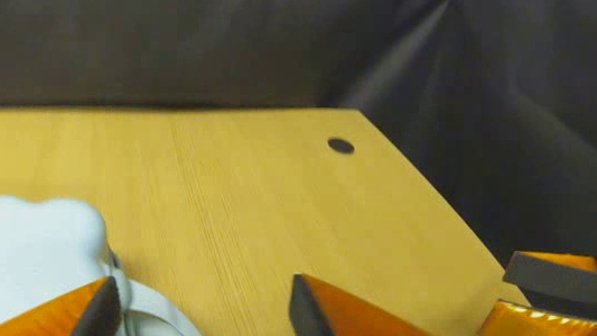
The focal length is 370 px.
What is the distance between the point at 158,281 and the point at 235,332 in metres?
0.104

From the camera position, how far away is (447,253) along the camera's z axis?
1.709 ft

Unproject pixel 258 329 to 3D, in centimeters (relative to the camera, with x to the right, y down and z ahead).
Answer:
(-3.2, 19.4, 34.3)

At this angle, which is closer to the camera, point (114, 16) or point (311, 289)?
point (311, 289)

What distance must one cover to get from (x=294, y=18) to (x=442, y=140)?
51.0 cm

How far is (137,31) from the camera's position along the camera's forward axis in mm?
470

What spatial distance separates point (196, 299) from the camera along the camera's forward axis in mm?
347

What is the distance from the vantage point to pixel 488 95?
71.9 cm

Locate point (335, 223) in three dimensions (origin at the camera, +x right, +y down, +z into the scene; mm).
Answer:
(55, 89, 506)

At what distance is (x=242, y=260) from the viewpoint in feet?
1.341

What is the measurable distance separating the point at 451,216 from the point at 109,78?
64.9 cm

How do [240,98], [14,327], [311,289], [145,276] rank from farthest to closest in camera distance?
[240,98] → [145,276] → [311,289] → [14,327]

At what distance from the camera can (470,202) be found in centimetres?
85.3

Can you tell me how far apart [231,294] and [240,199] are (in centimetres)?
16.0

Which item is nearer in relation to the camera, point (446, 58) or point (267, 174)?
point (267, 174)

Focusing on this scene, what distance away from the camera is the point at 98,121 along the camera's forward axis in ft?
1.701

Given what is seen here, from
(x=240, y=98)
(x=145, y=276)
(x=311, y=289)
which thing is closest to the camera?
(x=311, y=289)

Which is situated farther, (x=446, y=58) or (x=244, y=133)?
(x=446, y=58)

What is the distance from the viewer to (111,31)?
0.450m

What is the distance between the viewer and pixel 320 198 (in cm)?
53.9

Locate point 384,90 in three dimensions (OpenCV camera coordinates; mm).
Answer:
(206, -197, 799)

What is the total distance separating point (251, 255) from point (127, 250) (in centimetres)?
14.6

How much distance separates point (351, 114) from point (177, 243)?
529 mm
